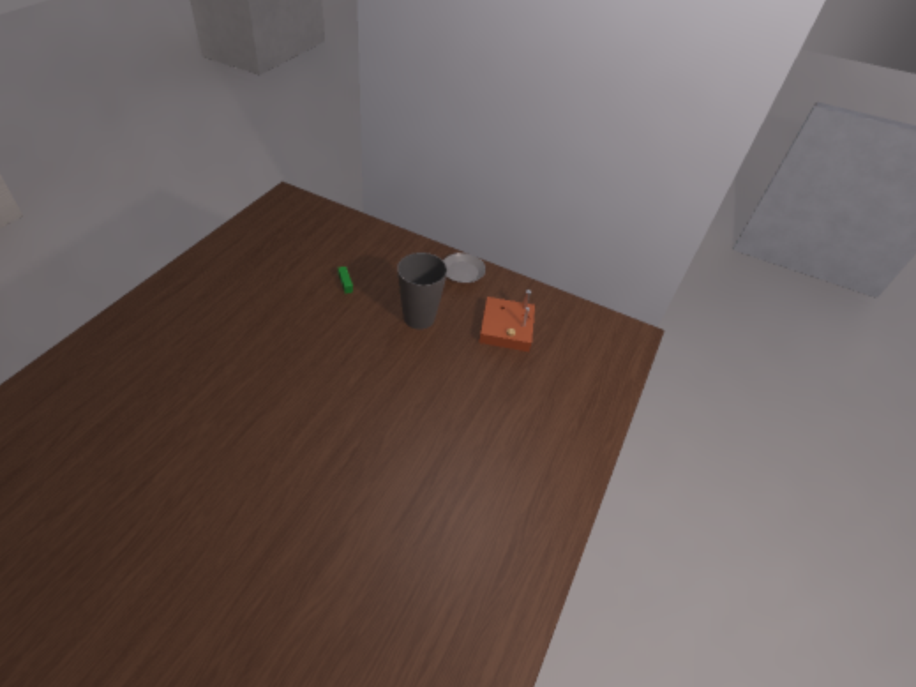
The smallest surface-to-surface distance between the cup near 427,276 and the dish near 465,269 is 3.2 inches.
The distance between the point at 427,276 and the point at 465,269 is 5.8 inches.
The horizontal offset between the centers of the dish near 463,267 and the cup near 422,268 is 6.2 inches.
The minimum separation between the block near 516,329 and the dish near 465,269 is 2.2 inches.
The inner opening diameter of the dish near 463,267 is 3.4 inches.
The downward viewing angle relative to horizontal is 48°.
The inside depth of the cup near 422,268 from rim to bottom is 4.6 inches.
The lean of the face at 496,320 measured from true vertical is 90°.
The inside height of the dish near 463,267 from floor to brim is 0.4 inches.
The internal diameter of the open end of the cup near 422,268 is 3.2 inches.
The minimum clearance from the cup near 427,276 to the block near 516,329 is 3.3 inches.
